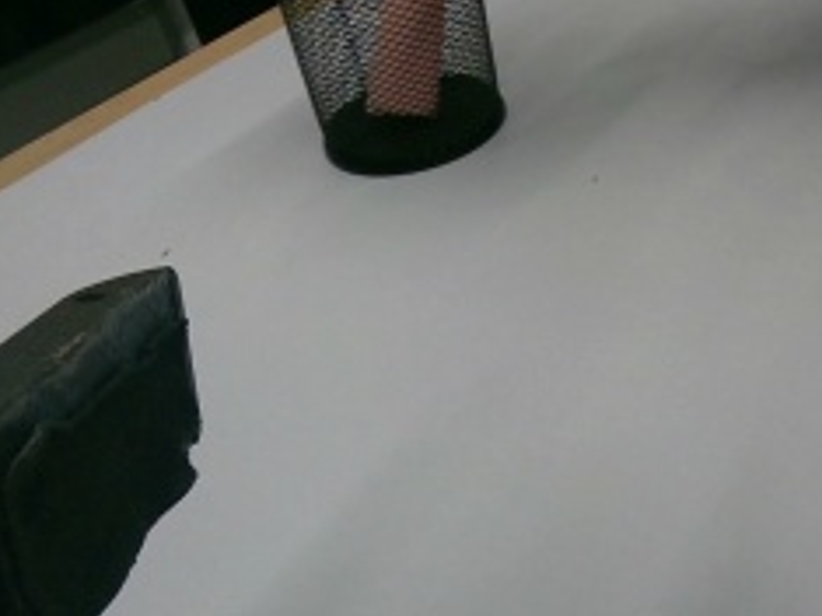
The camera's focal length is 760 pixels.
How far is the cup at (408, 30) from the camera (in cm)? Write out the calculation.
Physical size ≈ 7.5 cm
Endpoints: (293, 51), (483, 17)
Apparent size = sqrt((483 - 293)^2 + (51 - 17)^2) = 193 px
Depth = focal length * physical size / apparent size = 760 * 7.5 / 193 = 29.5 cm
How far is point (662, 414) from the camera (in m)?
0.192
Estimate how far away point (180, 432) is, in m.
0.094
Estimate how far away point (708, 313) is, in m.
0.217
